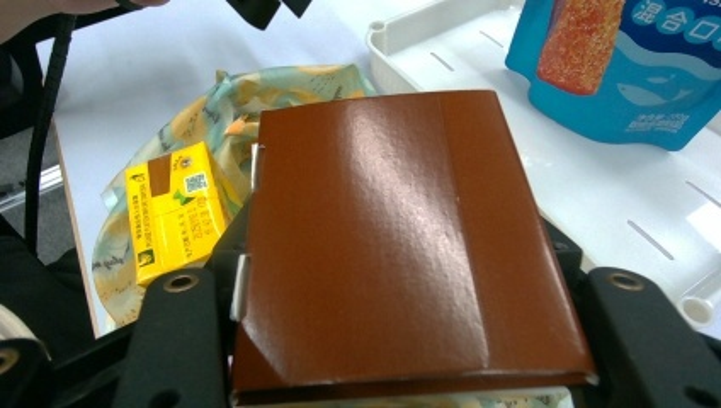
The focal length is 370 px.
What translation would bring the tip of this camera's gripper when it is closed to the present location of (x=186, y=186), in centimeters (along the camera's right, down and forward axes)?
(-8.8, -1.7, 5.5)

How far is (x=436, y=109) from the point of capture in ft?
0.31

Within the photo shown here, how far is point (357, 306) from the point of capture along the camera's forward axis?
0.07m

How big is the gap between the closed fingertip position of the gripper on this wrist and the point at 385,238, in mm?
36

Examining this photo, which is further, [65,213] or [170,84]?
[65,213]

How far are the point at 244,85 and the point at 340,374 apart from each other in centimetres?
22.2

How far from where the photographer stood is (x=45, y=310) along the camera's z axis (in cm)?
28.5

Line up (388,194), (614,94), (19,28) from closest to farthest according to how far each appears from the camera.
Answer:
(388,194) → (614,94) → (19,28)

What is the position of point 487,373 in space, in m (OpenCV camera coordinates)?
(0.022, 0.028, 0.062)

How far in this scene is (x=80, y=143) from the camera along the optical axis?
0.34 m

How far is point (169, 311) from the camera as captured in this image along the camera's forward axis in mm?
64

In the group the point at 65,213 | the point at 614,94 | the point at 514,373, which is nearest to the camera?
the point at 514,373

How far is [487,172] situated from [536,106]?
0.28m

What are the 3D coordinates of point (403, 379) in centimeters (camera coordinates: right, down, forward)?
(0.8, 3.0, 6.3)

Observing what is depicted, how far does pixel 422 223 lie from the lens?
7.8cm

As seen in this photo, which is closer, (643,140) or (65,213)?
(643,140)

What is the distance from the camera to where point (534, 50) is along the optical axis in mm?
317

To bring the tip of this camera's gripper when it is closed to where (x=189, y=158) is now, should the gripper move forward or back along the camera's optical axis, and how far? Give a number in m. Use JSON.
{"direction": "forward", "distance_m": 0.065}

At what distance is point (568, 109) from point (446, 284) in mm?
291

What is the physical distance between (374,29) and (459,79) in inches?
3.65

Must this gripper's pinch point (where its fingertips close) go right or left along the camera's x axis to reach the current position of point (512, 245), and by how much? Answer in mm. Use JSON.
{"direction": "right", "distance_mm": 22}

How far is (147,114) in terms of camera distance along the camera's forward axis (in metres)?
0.35

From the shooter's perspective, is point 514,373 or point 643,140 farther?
point 643,140

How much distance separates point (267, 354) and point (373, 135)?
0.05 metres

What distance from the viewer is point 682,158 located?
0.29 m

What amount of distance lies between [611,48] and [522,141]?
86 mm

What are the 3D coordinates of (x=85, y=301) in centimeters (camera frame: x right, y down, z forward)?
(-23.1, 8.2, 31.0)
